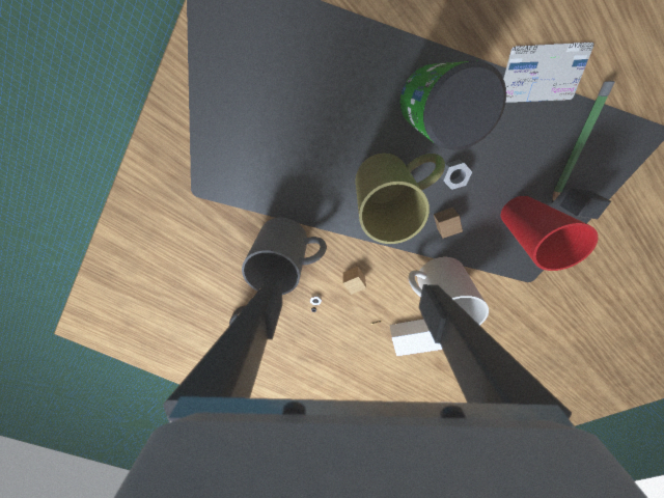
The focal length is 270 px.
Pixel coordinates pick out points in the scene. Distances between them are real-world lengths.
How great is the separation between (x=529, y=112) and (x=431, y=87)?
19.6 centimetres

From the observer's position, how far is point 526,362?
0.601m

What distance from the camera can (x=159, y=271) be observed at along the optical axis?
490 millimetres

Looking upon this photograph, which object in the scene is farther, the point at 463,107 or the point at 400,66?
the point at 400,66

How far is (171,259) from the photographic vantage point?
47.4cm

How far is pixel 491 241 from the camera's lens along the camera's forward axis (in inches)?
16.87

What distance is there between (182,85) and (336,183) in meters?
0.224

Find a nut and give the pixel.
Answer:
(459,180)

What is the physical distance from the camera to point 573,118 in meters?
0.328

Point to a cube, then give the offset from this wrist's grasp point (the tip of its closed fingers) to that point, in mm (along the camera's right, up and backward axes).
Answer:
(448,222), offset (158, 59, -257)

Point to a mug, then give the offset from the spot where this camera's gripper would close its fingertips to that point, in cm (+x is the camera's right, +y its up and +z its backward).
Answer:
[393,202], offset (8.0, 8.7, -26.0)

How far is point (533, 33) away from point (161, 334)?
2.597 ft

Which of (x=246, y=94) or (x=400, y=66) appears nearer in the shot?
(x=400, y=66)

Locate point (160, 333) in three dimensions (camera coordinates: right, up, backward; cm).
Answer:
(-38.1, -18.7, -59.1)

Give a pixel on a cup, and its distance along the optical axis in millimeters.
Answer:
[542, 223], 319 millimeters

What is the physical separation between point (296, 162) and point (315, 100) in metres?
0.081

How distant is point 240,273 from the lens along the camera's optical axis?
48.6 cm

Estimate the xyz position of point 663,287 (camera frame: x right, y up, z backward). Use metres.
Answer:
(0.584, -0.069, -0.469)

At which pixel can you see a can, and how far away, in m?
(454, 102), 0.217 m

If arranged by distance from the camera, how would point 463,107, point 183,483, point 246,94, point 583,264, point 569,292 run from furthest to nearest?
point 569,292 > point 583,264 > point 246,94 > point 463,107 > point 183,483

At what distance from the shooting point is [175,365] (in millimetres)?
658

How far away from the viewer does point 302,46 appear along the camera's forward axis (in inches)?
11.73
